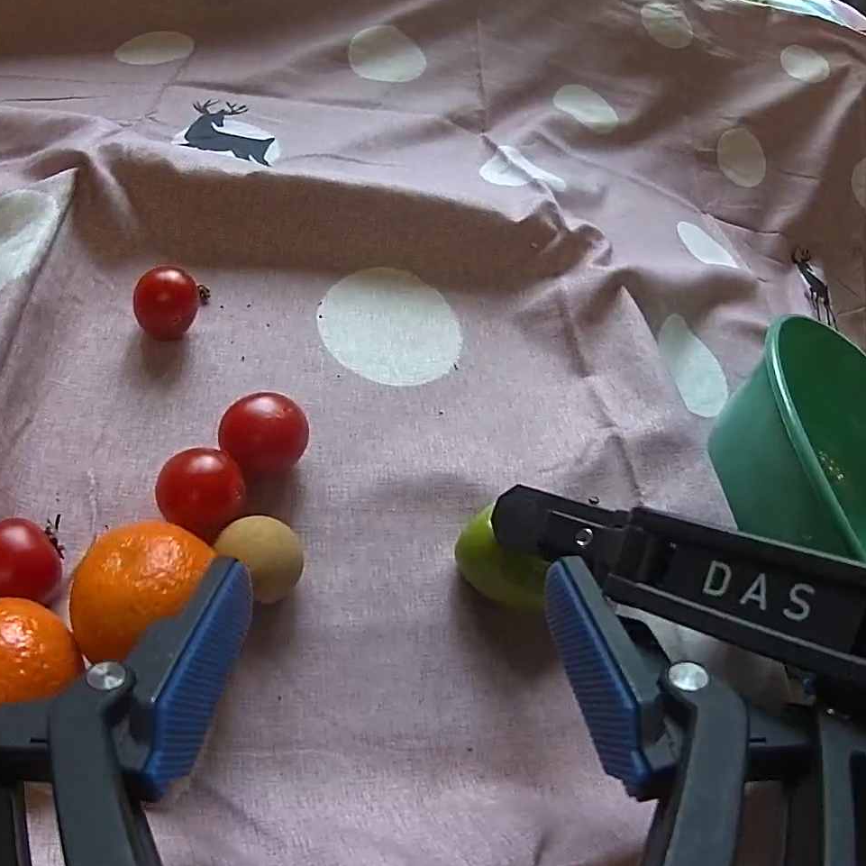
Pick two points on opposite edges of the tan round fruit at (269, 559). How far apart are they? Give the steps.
Real span: about 2.6 cm
Opposite edges: (236, 520), (294, 588)
Span in the image = sqrt((294 - 236)^2 + (588 - 520)^2) = 89 px
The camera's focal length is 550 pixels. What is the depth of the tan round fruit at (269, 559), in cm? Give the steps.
Distance from the camera = focal length * real span / span in the image = 550 * 2.6 / 89 = 16.1 cm
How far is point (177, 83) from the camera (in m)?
0.319
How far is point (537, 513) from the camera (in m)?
0.149
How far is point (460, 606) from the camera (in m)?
0.178
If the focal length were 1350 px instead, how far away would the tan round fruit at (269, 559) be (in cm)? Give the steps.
Distance from the camera = focal length * real span / span in the image = 1350 * 2.6 / 89 = 39.4 cm
